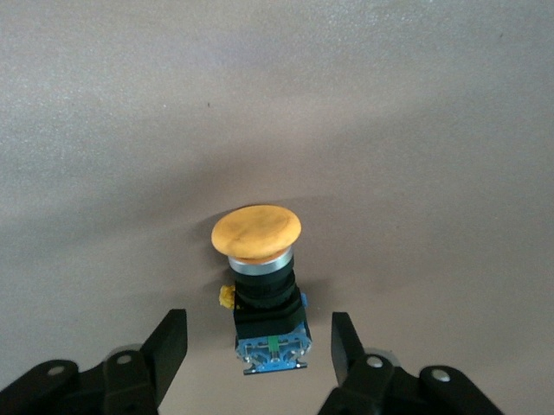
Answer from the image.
1. Which of the point at (163,310) and the point at (174,368) is at the front, depth-wise?
The point at (174,368)
2. Which of the point at (190,238) and the point at (85,32) is at the front, depth-wise?
The point at (85,32)
3. Which of the point at (479,366) and the upright button located at (260,285) is at the front, depth-wise?
The upright button located at (260,285)
4. Please tell me the depth of the point at (180,208) as seen from the camera. Report lengths in cm. No need to be exact.
About 16 centimetres
5. Can you tell how far the point at (147,108) is from the camera, in cm? No need to be exact.
About 14 centimetres
6. Distance between the point at (180,208) and the point at (85,32) please
Report lengths in cm. No need to be exact.
About 8 centimetres
